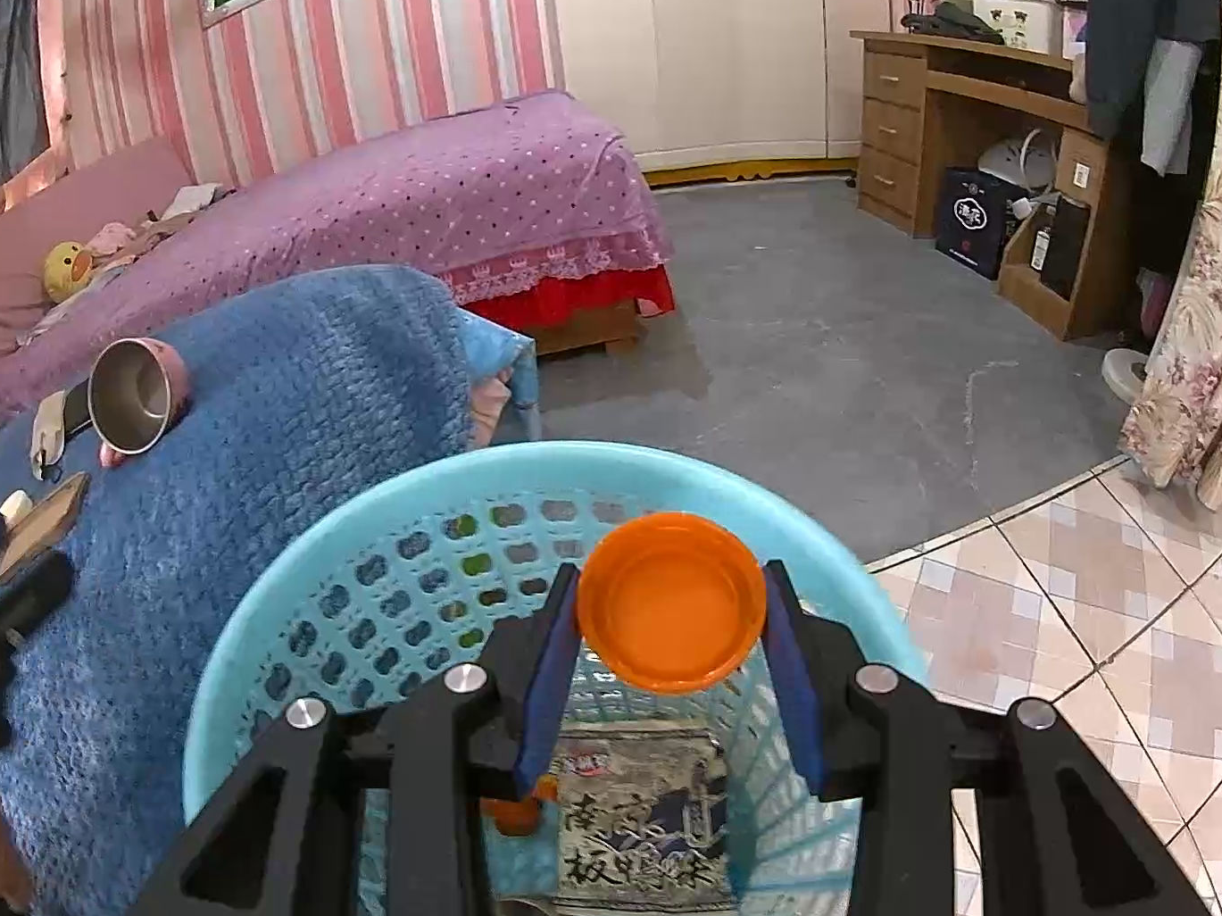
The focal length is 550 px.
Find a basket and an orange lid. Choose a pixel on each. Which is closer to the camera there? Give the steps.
Basket: pixel (390, 593), depth ≈ 22.1 cm
Orange lid: pixel (668, 593), depth ≈ 11.2 cm
Compare the depths: 11.2 < 22.1
Answer: orange lid
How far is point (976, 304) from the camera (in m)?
1.324
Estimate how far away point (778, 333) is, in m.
1.246
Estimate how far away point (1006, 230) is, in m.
1.349
